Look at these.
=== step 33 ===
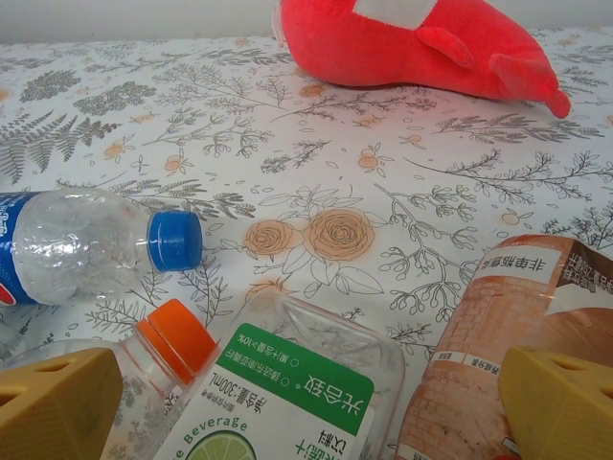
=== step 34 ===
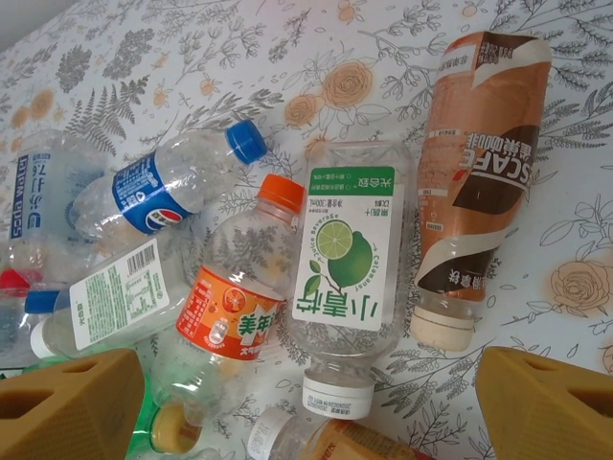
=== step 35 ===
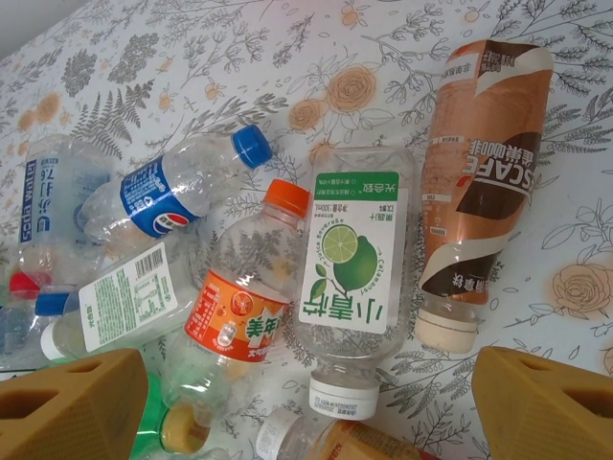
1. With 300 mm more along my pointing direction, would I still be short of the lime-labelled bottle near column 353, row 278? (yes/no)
no
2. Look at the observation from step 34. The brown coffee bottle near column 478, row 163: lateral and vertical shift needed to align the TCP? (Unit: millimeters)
The move is 83 mm right and 20 mm up.
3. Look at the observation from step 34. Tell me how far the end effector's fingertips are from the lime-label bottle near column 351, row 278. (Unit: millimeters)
Approximately 120 mm.
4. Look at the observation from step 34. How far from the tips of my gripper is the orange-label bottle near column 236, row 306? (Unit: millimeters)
135 mm away.
